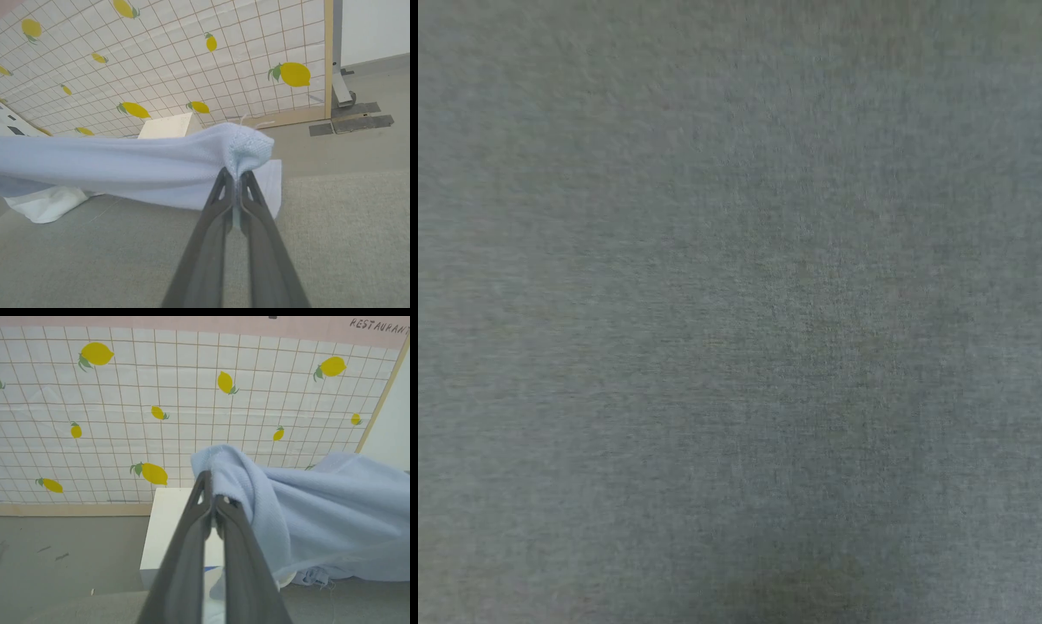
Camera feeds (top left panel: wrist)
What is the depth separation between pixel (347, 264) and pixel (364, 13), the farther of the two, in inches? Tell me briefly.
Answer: Pixel (364, 13) is farther by 14.4 inches.
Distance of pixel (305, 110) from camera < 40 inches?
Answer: Yes.
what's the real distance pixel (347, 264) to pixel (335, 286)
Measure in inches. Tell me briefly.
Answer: Somewhere around 0.8 inches.
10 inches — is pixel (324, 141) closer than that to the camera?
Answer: No.
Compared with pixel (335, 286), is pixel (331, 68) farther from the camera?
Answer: Yes.
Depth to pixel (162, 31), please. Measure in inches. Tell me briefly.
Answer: I'd estimate 20.9 inches.
